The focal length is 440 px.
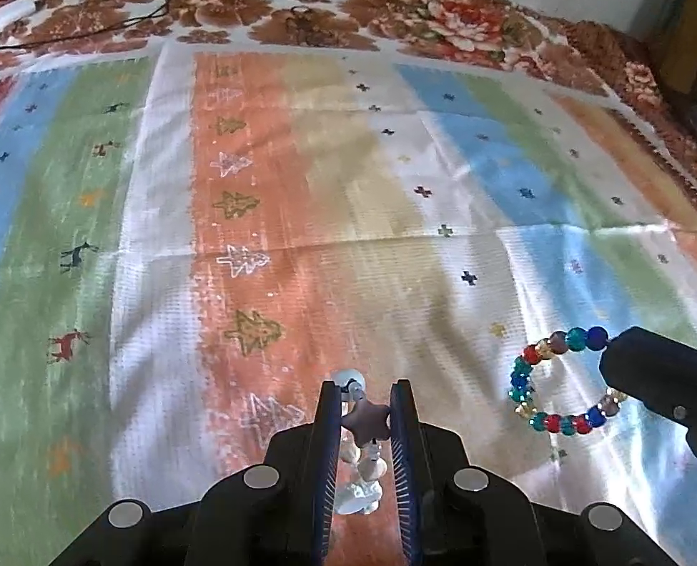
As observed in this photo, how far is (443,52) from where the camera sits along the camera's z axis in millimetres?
751

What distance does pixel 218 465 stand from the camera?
0.243 metres

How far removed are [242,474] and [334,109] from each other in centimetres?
51.7

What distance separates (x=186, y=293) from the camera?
1.042 ft

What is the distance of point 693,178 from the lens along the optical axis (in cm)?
72.4

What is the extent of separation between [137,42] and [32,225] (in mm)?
423

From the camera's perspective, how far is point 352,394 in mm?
126

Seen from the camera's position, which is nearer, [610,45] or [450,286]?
[450,286]

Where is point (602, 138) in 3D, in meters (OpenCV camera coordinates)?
(0.475, -0.275, 0.694)

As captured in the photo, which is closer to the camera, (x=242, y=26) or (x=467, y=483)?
(x=467, y=483)

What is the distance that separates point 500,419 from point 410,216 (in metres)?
0.210

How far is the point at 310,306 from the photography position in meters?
0.336

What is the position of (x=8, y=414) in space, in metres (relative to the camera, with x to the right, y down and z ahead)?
(-0.231, 0.087, 0.222)

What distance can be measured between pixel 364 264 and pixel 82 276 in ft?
0.769

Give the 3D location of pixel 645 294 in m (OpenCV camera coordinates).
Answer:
(0.344, 0.013, 0.426)

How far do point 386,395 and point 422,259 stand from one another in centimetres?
13.8

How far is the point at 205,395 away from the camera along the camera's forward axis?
27.1 centimetres

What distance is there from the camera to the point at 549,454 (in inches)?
11.05

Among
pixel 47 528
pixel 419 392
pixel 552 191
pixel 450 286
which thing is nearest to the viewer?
pixel 47 528

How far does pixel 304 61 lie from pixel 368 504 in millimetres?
629

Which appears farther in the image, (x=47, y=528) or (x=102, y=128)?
(x=102, y=128)

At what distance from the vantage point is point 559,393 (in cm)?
31.8

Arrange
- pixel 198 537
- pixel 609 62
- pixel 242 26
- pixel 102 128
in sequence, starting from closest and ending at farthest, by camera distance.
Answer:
pixel 198 537 → pixel 102 128 → pixel 242 26 → pixel 609 62
